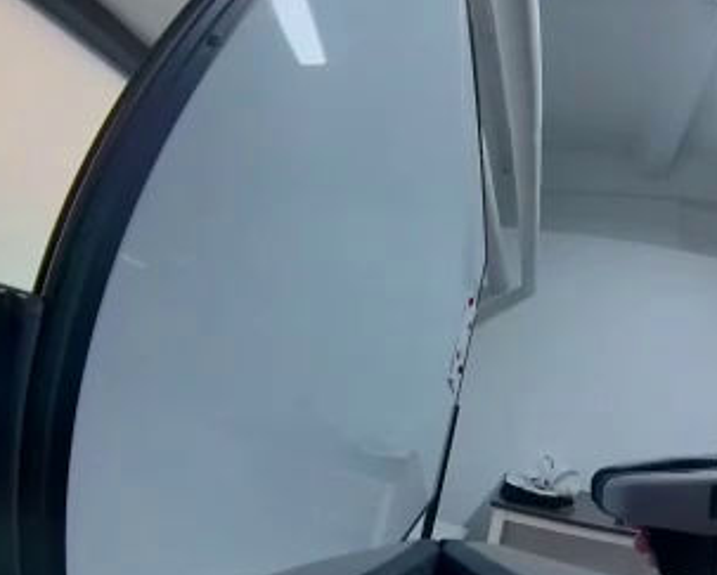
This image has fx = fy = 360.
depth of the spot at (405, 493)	64.4 cm
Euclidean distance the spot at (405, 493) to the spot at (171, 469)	62.5 cm
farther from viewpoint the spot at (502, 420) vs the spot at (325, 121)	the spot at (502, 420)
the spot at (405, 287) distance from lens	46.0 cm
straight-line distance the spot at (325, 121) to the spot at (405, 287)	26.1 cm
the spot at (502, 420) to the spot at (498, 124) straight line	174.4 cm
